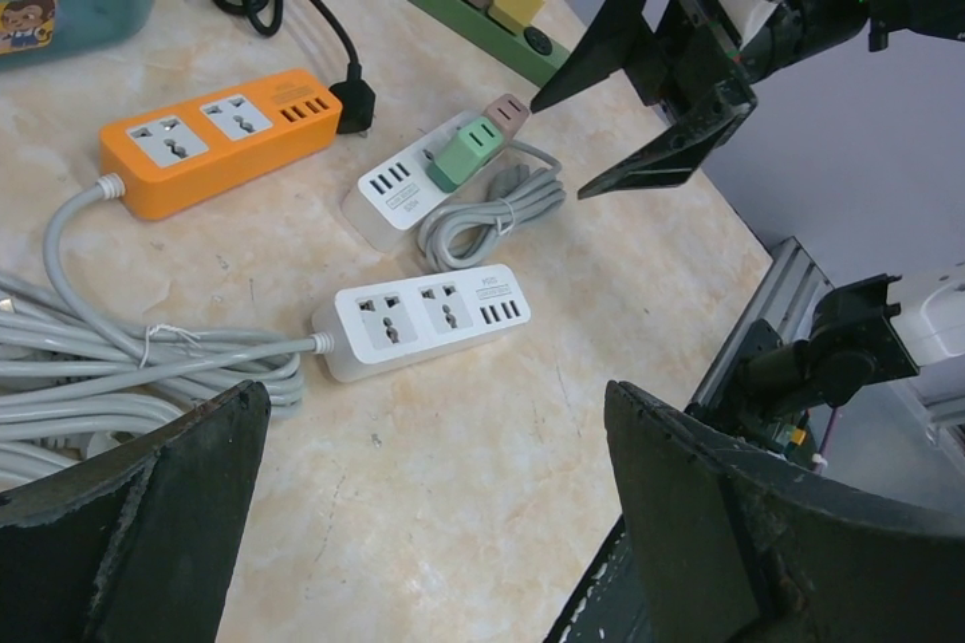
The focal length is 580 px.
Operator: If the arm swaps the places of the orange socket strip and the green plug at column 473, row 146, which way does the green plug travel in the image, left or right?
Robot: left
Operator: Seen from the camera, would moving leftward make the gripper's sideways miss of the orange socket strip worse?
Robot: no
